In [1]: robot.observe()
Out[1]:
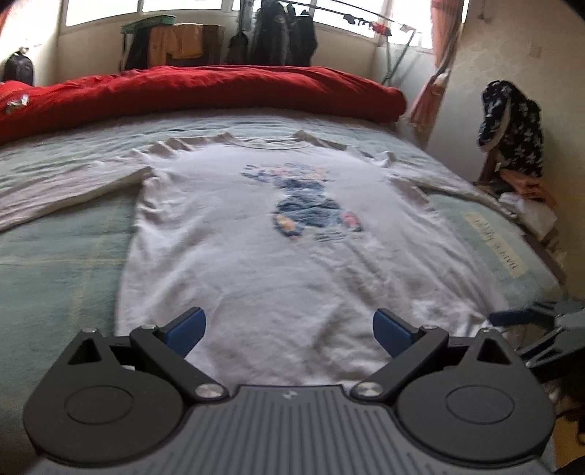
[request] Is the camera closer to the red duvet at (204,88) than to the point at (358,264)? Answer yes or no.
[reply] No
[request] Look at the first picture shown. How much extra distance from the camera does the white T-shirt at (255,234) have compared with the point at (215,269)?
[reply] Close to 4 centimetres.
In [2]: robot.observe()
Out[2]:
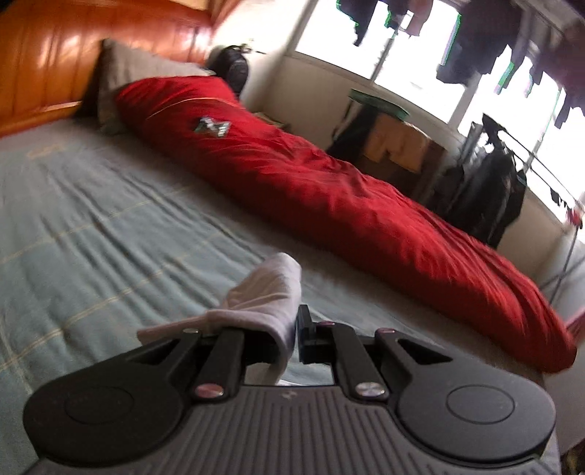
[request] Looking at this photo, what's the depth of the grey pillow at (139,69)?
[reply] About 73 centimetres from the camera.
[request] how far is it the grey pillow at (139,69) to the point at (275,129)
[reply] That's roughly 59 centimetres.
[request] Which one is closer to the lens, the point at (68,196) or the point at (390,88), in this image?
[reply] It looks like the point at (68,196) is nearer.
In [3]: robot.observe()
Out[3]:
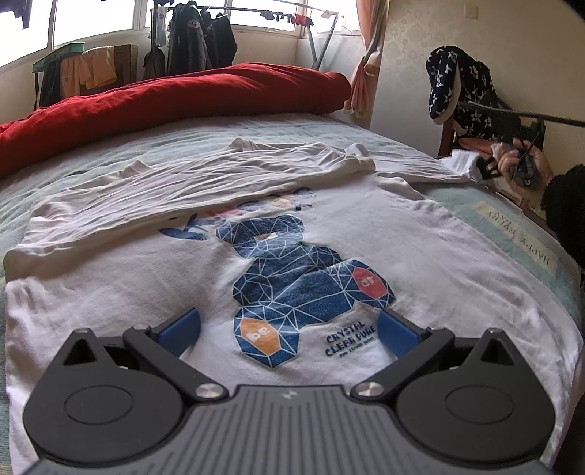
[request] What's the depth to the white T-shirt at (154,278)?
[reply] About 15 centimetres from the camera.
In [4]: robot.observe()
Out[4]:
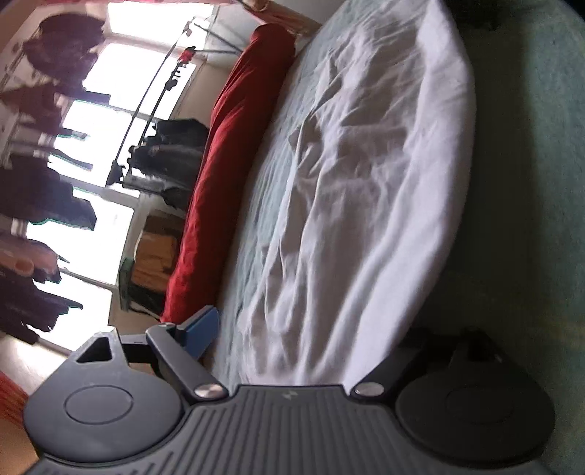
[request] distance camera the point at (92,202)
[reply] 192 centimetres or so.
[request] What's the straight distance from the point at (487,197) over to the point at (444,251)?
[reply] 3 centimetres or so.
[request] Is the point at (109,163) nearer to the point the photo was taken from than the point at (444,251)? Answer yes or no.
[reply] No
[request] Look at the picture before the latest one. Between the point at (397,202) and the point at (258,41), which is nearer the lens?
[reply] The point at (397,202).
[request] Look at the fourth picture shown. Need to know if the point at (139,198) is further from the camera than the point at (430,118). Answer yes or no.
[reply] Yes
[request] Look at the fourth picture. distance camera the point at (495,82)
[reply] The point at (495,82) sits about 9 centimetres away.
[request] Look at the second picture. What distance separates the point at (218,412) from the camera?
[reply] Looks like 5 centimetres.
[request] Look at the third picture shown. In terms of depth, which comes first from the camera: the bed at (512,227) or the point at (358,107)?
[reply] The bed at (512,227), it seems.
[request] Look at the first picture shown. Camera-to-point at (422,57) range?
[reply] 167 centimetres, roughly.
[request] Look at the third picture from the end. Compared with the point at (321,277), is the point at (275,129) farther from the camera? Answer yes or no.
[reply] Yes
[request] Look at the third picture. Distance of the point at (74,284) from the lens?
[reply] The camera is 14 centimetres from the point at (74,284).
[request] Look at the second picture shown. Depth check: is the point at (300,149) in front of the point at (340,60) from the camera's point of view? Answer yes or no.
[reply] Yes
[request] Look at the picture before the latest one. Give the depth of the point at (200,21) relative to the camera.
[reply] 105 centimetres from the camera.
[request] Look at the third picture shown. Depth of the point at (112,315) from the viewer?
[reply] That's 13 centimetres.
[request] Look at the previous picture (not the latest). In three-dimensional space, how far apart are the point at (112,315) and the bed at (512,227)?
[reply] Looks like 46 centimetres.
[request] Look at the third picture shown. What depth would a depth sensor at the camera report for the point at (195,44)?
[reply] Roughly 105 centimetres.
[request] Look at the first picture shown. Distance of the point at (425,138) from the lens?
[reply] The depth is 182 centimetres.
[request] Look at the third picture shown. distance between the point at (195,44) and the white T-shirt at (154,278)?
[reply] Around 145 centimetres, point to point.
